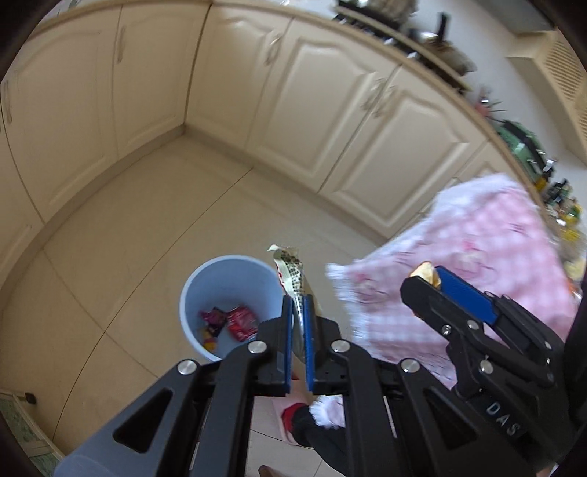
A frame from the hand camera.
pixel of the pink checked cloth: (488,249)
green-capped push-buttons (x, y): No green-capped push-buttons visible
